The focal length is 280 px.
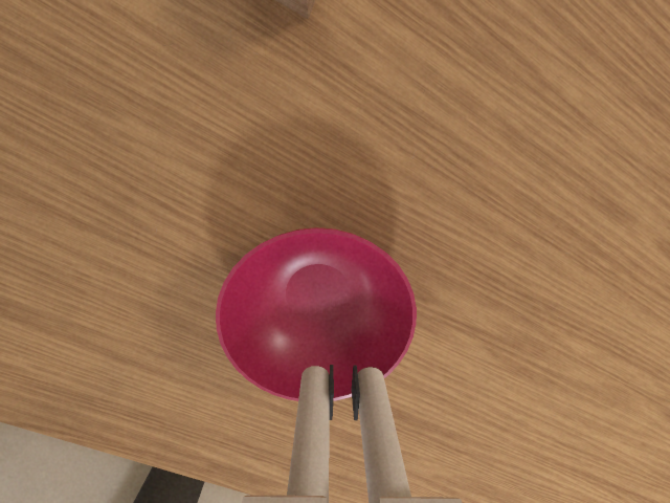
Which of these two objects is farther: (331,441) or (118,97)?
(331,441)

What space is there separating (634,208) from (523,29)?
0.190m

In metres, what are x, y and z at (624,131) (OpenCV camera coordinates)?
(0.241, -0.100, 0.234)

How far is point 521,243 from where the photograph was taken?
0.262 metres

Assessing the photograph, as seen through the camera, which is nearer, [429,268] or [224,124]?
[224,124]

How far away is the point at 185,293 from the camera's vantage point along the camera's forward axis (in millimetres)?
260

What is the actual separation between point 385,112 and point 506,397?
336mm

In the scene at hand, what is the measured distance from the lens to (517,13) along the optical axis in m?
0.203

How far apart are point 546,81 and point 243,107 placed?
235 mm

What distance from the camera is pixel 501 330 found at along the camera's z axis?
293 millimetres

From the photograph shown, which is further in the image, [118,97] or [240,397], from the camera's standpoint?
[240,397]

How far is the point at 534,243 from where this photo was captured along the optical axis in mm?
263

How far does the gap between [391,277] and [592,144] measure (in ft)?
0.667

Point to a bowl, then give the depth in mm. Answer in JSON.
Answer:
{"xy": [314, 310], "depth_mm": 269}

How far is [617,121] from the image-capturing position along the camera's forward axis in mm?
231

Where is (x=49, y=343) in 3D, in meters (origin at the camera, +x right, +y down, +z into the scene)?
(-0.274, 0.088, 0.269)

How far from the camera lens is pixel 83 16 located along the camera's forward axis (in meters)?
0.190

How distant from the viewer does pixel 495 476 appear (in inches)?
14.54
